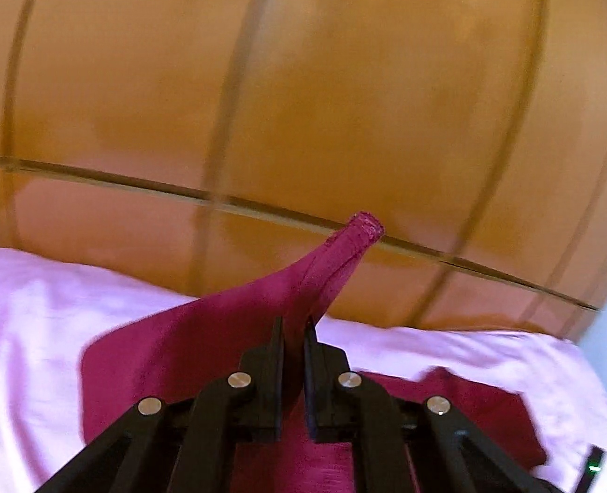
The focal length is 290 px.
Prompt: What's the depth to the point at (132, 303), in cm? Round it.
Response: roughly 30cm

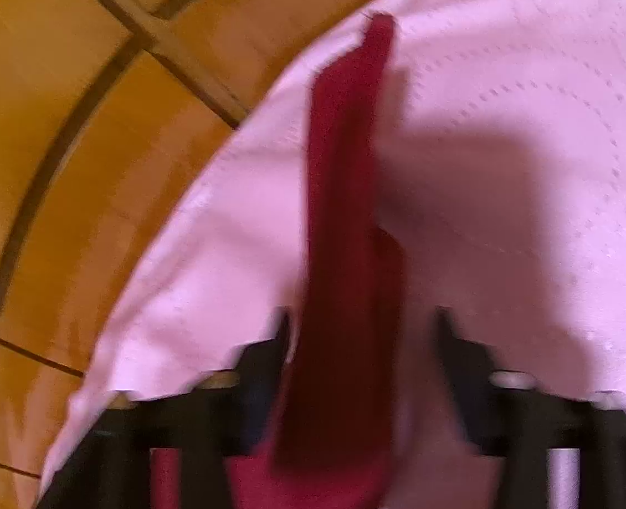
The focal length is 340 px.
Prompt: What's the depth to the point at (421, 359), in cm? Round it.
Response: roughly 12cm

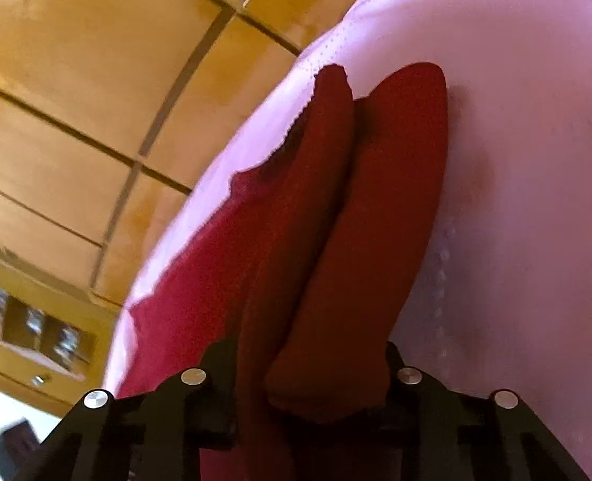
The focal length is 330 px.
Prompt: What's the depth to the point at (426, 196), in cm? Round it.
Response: roughly 10cm

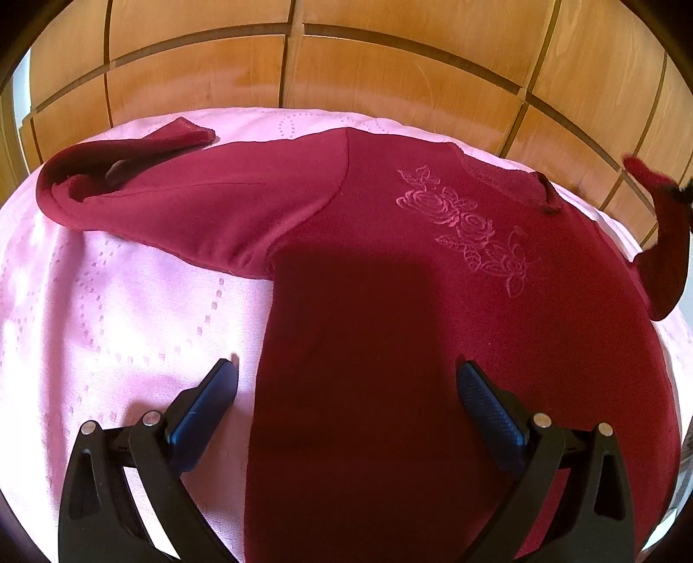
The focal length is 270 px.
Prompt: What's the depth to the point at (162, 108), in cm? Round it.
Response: roughly 31cm

